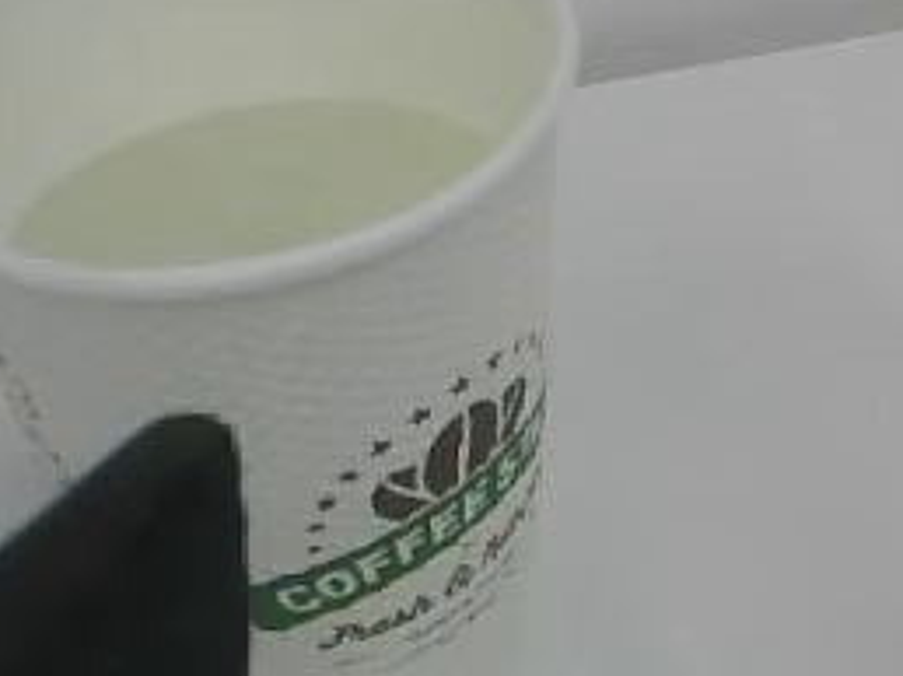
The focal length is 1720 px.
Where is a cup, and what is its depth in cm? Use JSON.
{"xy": [267, 359], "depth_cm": 18.9}
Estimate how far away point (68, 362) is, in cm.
18.9
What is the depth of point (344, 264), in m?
0.183
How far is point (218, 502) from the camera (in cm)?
10.7
